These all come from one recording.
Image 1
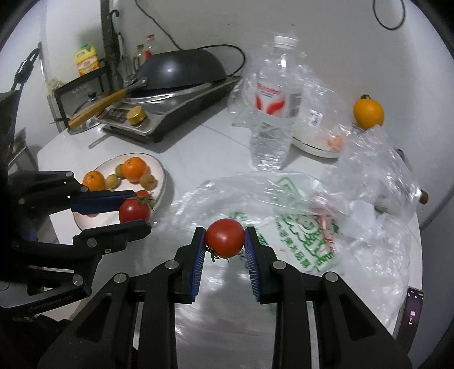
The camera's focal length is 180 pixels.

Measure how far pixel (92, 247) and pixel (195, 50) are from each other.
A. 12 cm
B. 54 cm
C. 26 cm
B
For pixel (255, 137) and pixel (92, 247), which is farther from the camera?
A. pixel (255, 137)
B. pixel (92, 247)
A
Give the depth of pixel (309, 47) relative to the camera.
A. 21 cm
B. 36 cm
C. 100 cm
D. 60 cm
B
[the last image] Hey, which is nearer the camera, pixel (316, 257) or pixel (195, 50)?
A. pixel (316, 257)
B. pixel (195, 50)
A
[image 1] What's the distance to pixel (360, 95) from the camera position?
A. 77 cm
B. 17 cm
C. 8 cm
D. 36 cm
D
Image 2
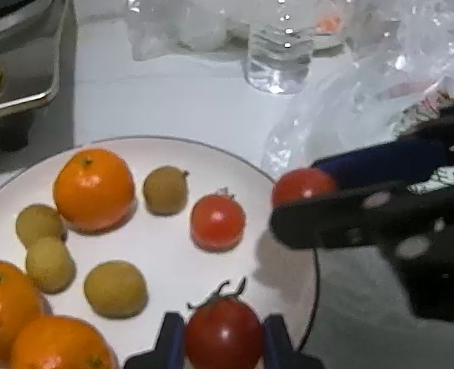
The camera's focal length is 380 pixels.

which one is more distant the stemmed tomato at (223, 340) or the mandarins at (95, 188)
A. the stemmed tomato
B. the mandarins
B
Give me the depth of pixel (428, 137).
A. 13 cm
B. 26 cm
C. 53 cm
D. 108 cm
A
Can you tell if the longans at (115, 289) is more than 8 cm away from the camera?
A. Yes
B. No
A
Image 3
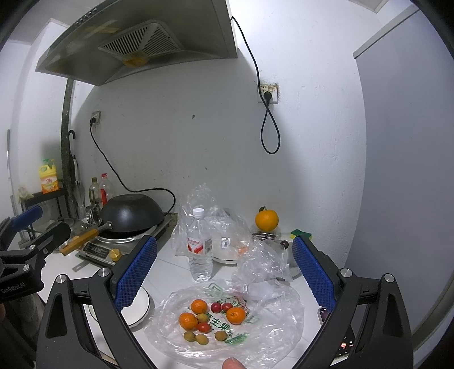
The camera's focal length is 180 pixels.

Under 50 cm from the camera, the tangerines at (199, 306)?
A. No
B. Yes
B
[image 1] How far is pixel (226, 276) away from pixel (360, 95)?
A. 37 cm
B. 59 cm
B
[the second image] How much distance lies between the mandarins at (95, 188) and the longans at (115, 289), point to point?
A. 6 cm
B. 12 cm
A
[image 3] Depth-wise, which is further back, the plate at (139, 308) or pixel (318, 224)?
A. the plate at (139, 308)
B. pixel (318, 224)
B
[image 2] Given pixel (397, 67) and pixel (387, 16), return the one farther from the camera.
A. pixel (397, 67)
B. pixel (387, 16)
B
